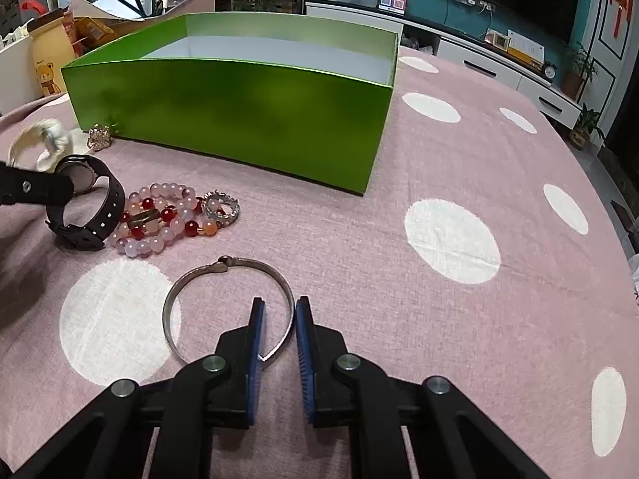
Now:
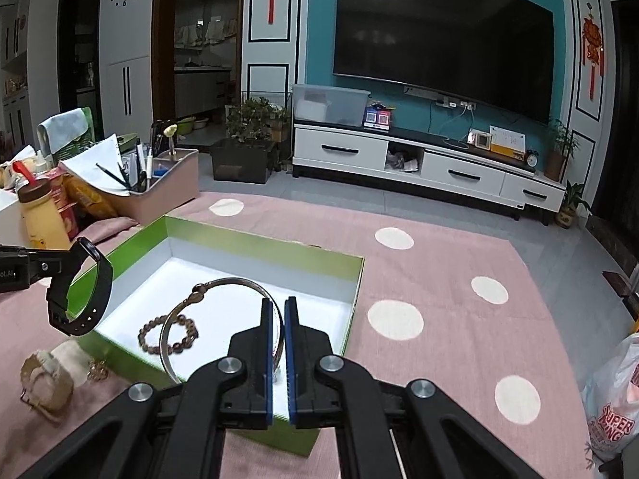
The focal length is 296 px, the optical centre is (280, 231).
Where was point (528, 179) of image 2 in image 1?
[544, 87]
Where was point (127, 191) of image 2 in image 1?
[141, 18]
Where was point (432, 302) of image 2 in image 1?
[464, 107]
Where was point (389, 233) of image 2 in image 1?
[413, 60]
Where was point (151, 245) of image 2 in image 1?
[170, 40]
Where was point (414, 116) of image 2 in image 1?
[431, 7]
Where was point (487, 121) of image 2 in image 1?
[506, 25]
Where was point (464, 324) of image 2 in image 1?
[499, 131]
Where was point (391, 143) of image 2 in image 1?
[406, 27]
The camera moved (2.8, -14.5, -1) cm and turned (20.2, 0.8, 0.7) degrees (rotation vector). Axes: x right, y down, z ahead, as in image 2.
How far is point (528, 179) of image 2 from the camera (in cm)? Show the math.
Same point in image 1: (544, 87)
Lens distortion: too large to triangulate
Estimated depth ≈ 142.7 cm
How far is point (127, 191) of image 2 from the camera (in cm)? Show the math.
Same point in image 1: (141, 18)
Lens distortion: too large to triangulate
Estimated depth ≈ 48.1 cm
